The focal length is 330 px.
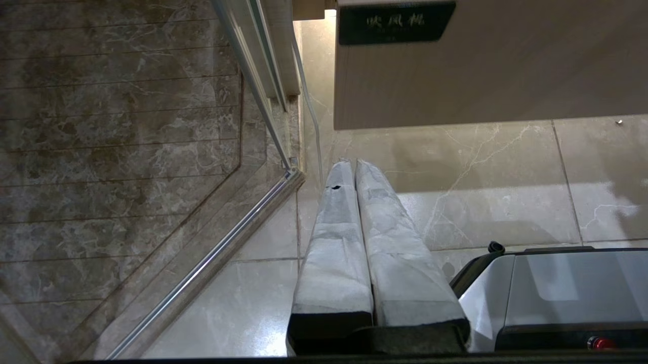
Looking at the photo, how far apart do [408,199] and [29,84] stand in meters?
0.880

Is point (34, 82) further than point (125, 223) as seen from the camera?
Yes

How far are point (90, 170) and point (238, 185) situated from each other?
312mm

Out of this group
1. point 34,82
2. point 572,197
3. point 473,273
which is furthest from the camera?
point 34,82

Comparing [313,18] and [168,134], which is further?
[168,134]

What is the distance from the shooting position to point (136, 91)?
0.732 m

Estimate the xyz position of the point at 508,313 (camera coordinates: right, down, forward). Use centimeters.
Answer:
(22.7, 15.8, 40.1)

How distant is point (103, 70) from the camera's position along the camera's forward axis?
748mm

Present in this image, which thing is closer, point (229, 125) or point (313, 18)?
point (313, 18)

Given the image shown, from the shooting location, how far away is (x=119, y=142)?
27.37 inches

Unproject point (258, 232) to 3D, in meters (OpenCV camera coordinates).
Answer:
(-0.129, 0.094, 0.658)

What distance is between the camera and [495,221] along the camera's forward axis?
661 mm

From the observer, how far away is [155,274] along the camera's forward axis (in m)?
0.620

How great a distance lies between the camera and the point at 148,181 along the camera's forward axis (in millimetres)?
668

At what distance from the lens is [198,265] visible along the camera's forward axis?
61.1cm

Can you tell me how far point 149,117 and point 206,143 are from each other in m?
0.145

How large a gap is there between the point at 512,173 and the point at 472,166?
8.3 cm

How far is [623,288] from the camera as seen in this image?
15.74 inches

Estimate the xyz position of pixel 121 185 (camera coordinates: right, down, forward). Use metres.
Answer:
(-0.410, 0.000, 0.666)

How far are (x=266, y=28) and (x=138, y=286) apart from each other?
20.28 inches

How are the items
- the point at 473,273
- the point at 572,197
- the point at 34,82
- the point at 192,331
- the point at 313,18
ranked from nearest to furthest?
the point at 473,273 < the point at 313,18 < the point at 192,331 < the point at 572,197 < the point at 34,82

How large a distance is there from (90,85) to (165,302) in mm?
519

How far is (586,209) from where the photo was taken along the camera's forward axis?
664 mm
